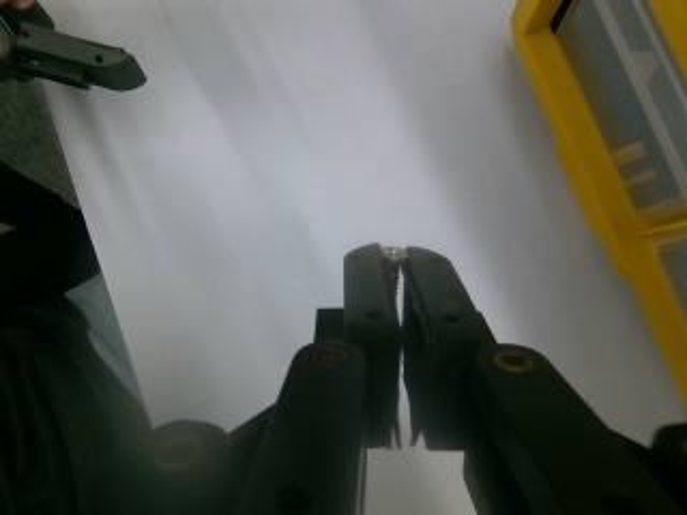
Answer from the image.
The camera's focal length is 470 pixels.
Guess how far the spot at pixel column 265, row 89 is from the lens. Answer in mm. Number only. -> 288
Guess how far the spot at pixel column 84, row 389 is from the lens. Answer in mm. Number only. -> 369
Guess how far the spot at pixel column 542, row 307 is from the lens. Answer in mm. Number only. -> 262
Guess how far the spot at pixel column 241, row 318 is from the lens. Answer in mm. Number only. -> 281
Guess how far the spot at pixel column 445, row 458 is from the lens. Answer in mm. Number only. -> 263
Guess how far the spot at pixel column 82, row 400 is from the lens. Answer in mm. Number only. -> 363
